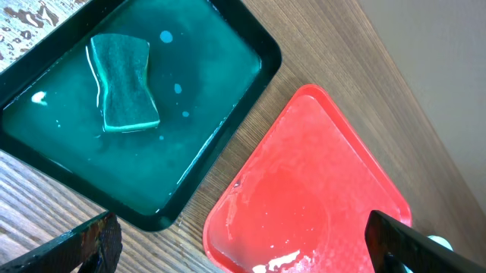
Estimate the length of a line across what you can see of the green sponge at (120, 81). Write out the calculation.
True span ≈ 4.2 cm
Edges: (101, 84), (146, 78)
Apparent span = √((146 − 101)² + (84 − 78)²) = 45 px
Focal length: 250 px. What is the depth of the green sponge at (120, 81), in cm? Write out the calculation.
Distance from the camera = focal length × true span / apparent span = 250 × 4.2 / 45 = 23.3 cm
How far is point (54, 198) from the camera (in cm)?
23.2
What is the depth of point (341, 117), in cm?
41.1
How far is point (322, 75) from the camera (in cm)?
42.0
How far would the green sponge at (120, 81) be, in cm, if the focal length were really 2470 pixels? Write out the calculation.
Distance from the camera = focal length × true span / apparent span = 2470 × 4.2 / 45 = 230.5 cm
